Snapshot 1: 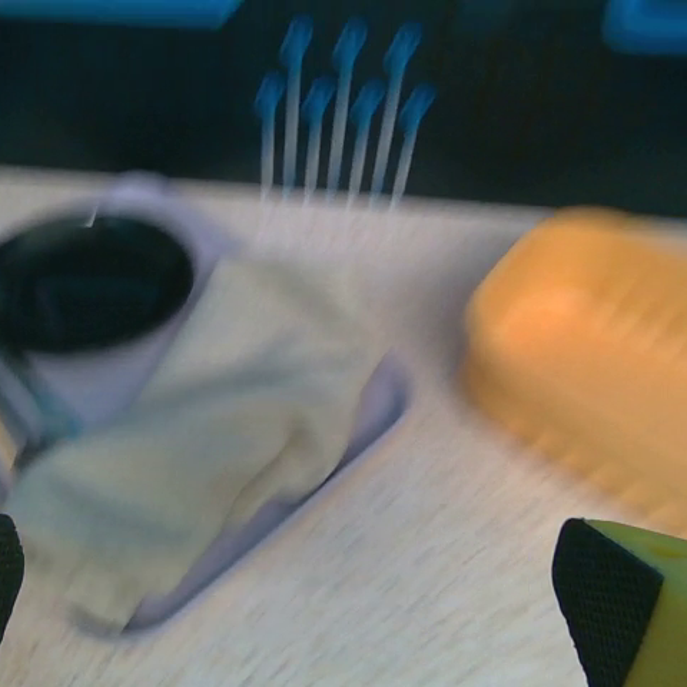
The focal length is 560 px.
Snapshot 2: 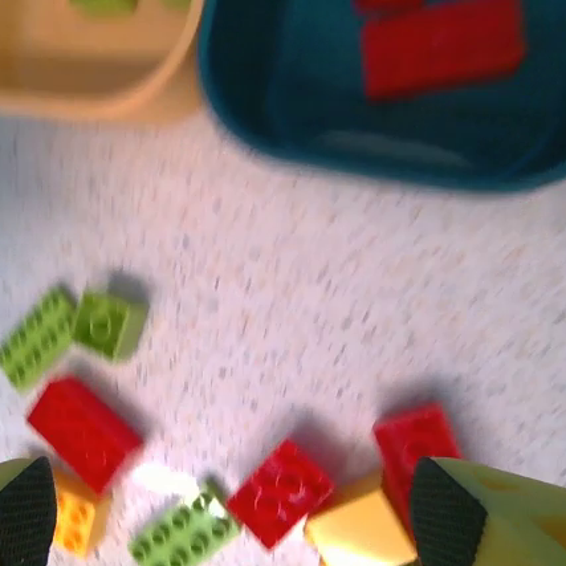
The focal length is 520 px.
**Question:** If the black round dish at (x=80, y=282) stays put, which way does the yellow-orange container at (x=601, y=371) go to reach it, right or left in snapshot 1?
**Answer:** left

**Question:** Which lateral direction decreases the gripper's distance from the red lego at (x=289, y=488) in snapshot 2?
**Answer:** right

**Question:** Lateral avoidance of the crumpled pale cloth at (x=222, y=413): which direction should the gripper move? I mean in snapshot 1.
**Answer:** right

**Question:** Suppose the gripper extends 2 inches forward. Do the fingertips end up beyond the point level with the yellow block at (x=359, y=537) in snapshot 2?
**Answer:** no

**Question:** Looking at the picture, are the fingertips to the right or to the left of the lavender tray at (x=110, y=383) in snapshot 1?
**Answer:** right

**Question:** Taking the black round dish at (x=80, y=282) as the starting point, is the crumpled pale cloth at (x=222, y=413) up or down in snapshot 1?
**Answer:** down

